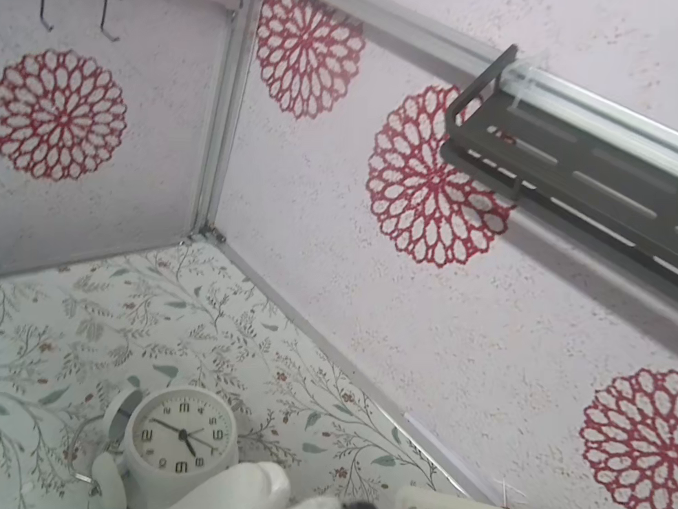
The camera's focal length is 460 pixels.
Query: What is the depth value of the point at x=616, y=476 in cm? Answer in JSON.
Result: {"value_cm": 51.0}
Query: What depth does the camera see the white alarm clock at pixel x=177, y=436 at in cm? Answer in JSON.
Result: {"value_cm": 44.3}
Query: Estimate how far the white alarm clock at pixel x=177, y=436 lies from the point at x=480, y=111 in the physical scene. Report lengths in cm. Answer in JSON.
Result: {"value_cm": 42.3}
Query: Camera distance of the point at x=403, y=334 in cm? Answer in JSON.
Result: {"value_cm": 65.0}
